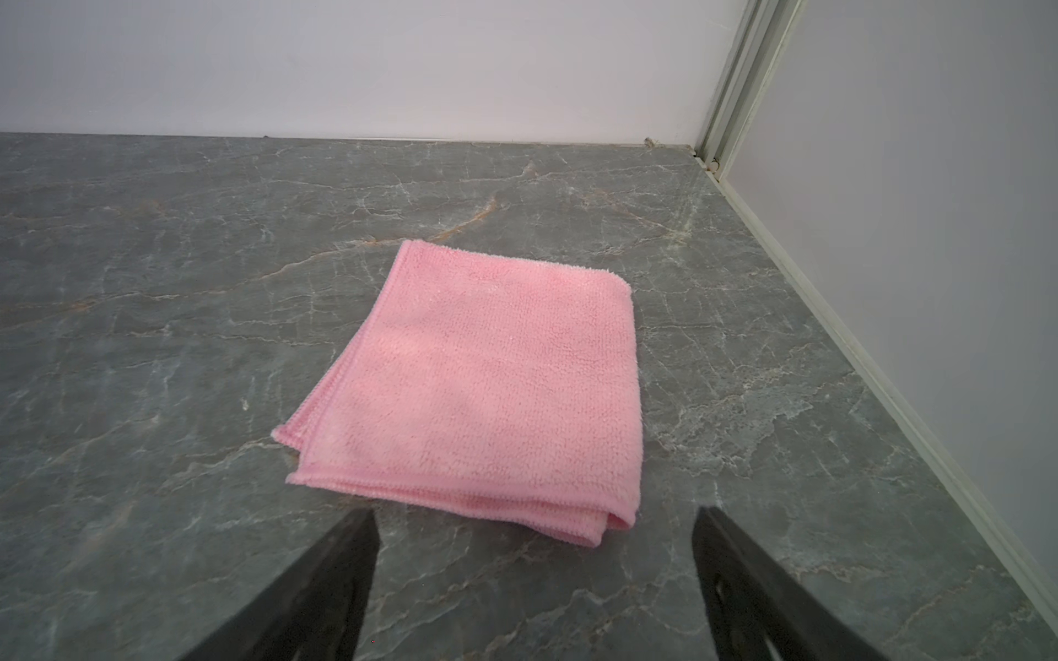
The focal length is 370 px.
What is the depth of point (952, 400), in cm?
22.0
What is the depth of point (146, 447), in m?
0.173
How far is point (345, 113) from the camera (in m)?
0.376
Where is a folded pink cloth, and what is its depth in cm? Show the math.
Location: (486, 389)
Edge pixels: (340, 354), (641, 418)
Size in pixels = sqrt((641 - 340)^2 + (418 - 354)^2) = 308 px
Physical size: about 16.4 cm
Distance = focal length * physical size / size in pixels = 370 * 16.4 / 308 = 19.7 cm
